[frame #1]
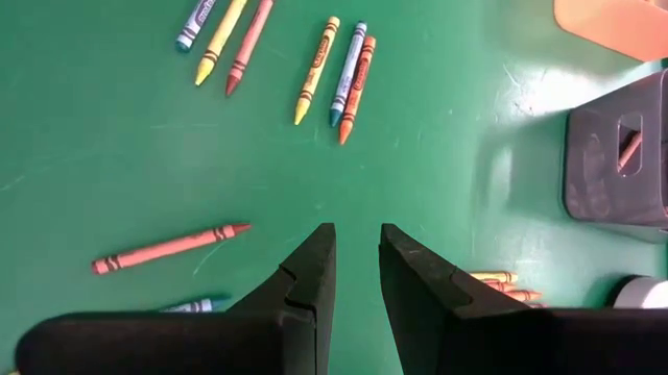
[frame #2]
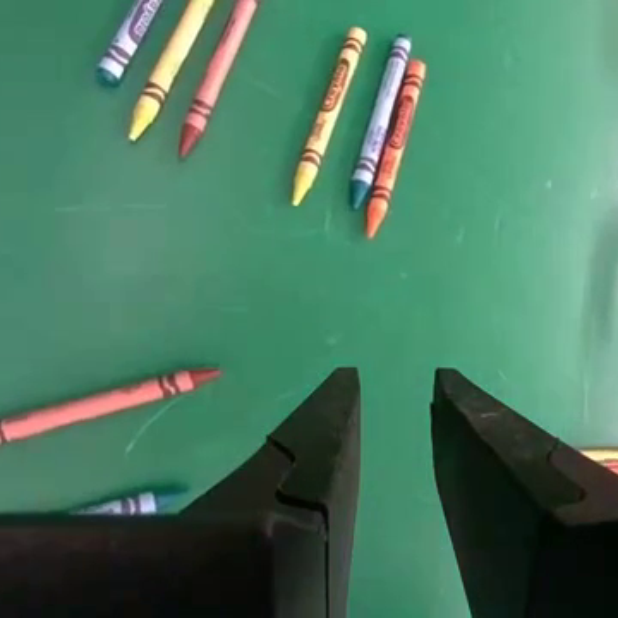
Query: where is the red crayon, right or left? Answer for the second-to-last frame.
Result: left
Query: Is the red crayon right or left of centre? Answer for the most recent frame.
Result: left
